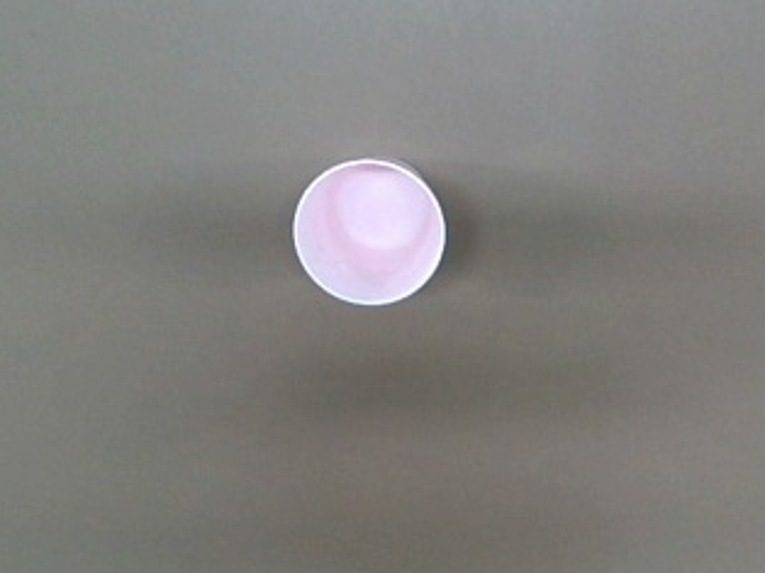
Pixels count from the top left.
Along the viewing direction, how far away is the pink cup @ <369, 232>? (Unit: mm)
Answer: 555 mm.
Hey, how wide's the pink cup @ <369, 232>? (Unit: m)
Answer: 0.084 m.
